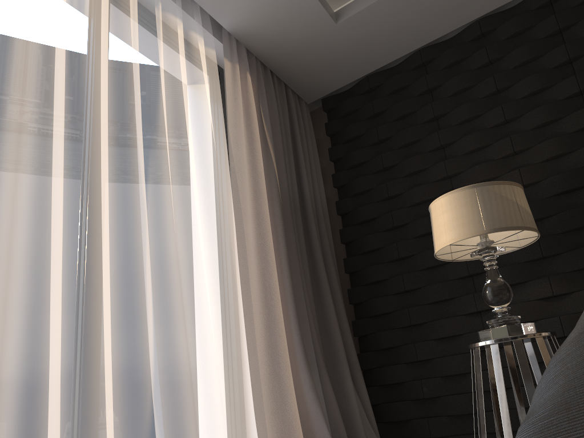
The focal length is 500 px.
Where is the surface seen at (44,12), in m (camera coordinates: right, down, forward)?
(-0.86, -0.72, 1.85)

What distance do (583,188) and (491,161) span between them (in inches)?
19.7

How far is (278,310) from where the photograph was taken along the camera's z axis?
8.18 feet

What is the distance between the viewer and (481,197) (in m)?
2.02

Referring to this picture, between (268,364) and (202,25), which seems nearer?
(268,364)

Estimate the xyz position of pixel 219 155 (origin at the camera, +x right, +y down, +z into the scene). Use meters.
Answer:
(-0.36, -0.32, 2.61)

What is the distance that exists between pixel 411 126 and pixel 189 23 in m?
1.41

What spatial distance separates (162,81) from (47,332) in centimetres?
122

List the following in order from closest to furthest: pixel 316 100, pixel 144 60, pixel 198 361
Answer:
pixel 198 361, pixel 144 60, pixel 316 100

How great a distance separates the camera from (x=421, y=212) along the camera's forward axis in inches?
117

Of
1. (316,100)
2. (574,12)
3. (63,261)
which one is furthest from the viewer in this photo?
(316,100)

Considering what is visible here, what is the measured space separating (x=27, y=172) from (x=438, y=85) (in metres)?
2.32

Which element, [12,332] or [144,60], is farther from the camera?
[144,60]

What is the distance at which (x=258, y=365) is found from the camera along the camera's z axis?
237cm

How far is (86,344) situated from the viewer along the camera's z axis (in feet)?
5.38

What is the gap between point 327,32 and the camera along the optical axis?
2.97 metres

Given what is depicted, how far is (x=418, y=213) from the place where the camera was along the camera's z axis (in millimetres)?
2968

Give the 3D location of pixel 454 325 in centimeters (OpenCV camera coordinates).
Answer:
(88, 58, 266)

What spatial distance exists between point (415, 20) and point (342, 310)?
1.80 m

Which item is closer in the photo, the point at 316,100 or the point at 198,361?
the point at 198,361

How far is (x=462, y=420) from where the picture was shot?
101 inches

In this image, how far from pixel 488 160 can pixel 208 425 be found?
1974 millimetres

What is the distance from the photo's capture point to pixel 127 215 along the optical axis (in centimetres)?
194
